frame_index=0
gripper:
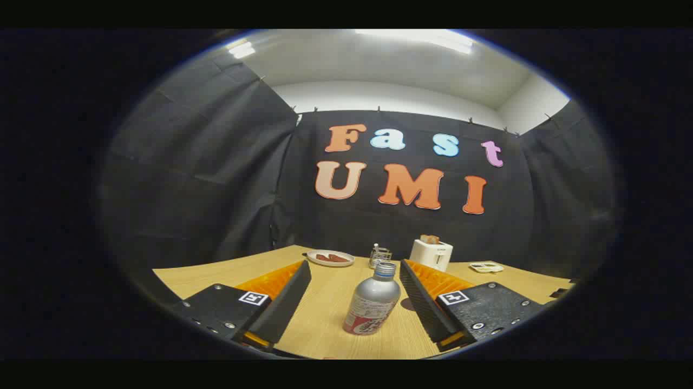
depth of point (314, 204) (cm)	91.4
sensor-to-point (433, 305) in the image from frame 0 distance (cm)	6.8
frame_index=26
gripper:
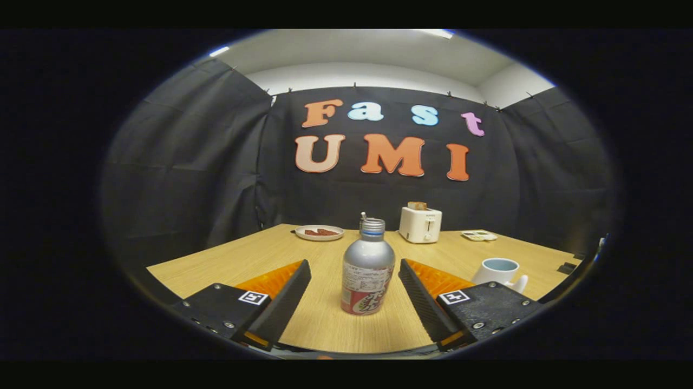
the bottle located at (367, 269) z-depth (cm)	19.2
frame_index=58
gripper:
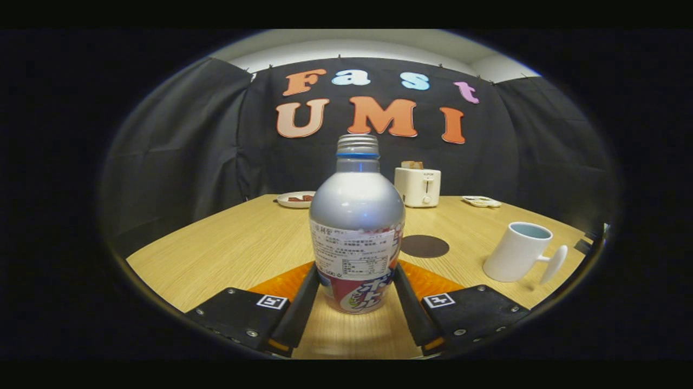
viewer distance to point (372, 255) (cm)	10.0
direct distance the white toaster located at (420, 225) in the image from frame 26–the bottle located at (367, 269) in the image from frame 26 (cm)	44.9
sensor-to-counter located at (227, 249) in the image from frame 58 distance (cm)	23.6
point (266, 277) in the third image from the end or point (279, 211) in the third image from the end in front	point (266, 277) in the third image from the end
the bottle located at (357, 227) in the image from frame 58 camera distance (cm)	9.4
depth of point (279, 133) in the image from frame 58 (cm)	72.7
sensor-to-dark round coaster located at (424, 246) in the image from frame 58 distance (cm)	25.6
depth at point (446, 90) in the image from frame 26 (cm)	82.1
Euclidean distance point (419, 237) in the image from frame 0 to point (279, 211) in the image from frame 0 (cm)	75.4
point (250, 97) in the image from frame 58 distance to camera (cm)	65.7
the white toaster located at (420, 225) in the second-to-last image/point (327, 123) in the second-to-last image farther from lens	point (327, 123) in the second-to-last image
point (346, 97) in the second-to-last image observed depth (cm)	80.9
